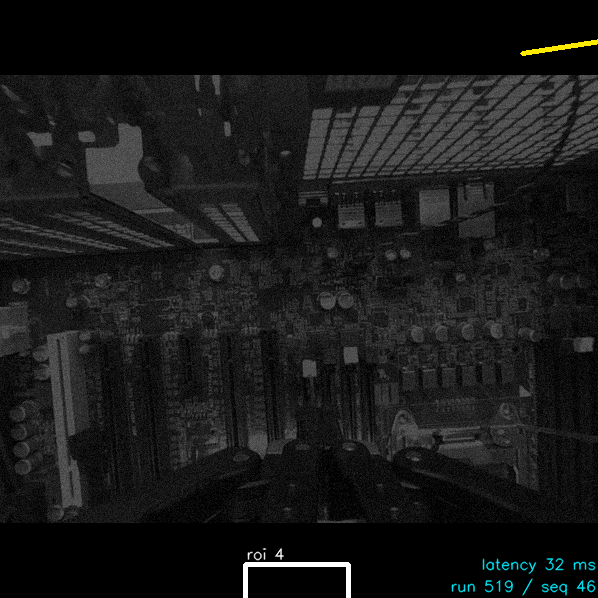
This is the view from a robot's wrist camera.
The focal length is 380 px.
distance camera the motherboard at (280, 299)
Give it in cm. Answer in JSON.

{"answer_cm": 19.5}

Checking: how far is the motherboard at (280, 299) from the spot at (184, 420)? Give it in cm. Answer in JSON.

{"answer_cm": 8.1}

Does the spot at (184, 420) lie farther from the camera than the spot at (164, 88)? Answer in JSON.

{"answer": true}

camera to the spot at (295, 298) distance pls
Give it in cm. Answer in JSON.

{"answer_cm": 19.5}

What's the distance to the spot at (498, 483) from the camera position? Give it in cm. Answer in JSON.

{"answer_cm": 8.8}

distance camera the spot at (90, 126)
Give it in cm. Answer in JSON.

{"answer_cm": 8.1}

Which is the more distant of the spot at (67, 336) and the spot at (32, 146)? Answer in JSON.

{"answer": "spot at (67, 336)"}

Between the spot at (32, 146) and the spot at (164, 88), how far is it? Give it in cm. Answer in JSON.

{"answer_cm": 3.5}

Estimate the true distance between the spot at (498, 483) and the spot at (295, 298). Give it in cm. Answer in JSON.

{"answer_cm": 12.6}

